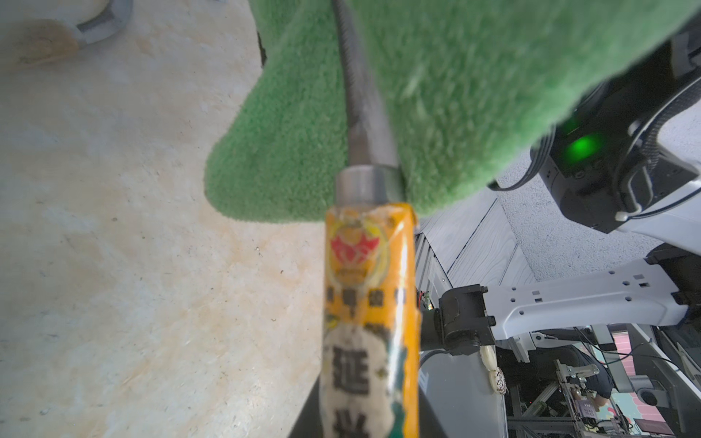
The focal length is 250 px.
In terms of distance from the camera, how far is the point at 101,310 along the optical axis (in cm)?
16.0

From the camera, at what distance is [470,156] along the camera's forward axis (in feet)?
0.166

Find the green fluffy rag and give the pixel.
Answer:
(474,83)

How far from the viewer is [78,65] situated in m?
0.194

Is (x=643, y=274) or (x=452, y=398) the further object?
(x=452, y=398)

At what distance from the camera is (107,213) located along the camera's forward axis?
0.178m

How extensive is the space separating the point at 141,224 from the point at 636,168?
35.5cm

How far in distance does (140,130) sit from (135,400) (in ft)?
0.651

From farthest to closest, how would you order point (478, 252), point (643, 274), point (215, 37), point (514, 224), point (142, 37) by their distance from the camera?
1. point (478, 252)
2. point (514, 224)
3. point (215, 37)
4. point (643, 274)
5. point (142, 37)

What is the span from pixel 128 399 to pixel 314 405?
0.175m

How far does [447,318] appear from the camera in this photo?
379 millimetres

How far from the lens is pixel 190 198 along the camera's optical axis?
228 millimetres

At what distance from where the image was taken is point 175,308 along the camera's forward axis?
0.193 meters

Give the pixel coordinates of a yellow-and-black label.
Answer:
[367,303]

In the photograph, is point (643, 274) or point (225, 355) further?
point (643, 274)

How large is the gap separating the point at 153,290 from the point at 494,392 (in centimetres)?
90.6

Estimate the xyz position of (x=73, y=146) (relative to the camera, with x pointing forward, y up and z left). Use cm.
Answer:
(17.6, 5.8, 20.5)

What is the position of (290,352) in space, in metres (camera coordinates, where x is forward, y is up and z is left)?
(0.260, -0.119, 0.073)

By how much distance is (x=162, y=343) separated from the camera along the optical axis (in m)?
0.179
